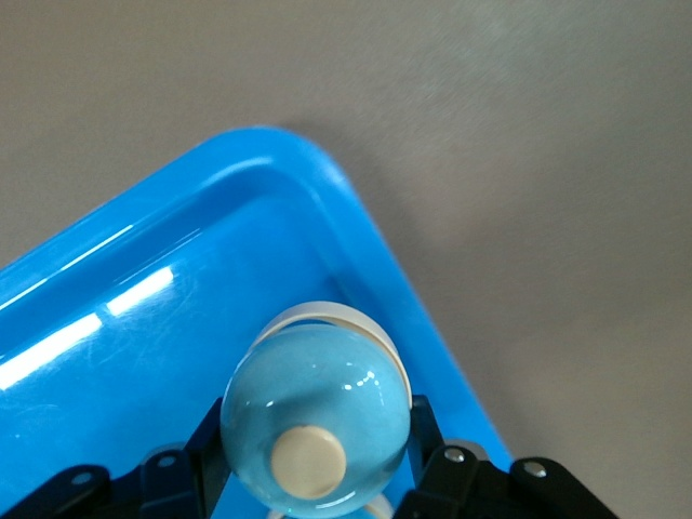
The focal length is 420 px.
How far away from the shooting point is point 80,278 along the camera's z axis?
6.30 inches

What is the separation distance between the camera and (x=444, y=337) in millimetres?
197

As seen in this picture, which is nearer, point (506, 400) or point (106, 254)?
point (106, 254)

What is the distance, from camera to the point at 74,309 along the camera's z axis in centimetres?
18.0

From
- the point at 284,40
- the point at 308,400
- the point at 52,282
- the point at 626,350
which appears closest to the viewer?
the point at 308,400

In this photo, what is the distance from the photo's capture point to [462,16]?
17.5 cm

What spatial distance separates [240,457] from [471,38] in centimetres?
18.1

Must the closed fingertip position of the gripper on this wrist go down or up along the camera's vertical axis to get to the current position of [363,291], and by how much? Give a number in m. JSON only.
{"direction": "up", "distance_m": 0.048}

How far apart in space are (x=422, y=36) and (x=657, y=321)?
173 mm

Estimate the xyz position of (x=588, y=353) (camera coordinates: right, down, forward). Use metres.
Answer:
(0.116, 0.044, 0.201)

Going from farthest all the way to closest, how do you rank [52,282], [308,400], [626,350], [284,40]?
1. [626,350]
2. [284,40]
3. [52,282]
4. [308,400]

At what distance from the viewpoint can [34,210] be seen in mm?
181

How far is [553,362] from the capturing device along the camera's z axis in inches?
7.92

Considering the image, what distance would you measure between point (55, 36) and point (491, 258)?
208mm

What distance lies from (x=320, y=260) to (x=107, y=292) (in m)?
0.094

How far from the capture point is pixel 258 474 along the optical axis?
11.4 centimetres

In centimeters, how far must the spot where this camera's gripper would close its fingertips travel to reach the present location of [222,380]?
5.6

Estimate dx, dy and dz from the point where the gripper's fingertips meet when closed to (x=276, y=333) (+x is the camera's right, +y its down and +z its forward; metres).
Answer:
(-0.012, -0.037, -0.034)

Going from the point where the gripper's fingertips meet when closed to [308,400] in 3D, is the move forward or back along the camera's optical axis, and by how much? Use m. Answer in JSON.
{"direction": "back", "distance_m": 0.052}

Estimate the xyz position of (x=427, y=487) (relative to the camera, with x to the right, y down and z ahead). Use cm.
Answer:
(1.8, 5.2, 9.5)

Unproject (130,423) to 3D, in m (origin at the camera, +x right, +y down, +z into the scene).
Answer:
(-0.102, 0.076, 0.195)

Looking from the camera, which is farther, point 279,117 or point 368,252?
point 279,117

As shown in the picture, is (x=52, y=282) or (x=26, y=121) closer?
(x=52, y=282)

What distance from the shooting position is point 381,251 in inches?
6.17

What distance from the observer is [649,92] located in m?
0.182

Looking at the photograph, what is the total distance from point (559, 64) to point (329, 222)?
0.404 feet

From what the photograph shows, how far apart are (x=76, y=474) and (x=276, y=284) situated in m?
0.101
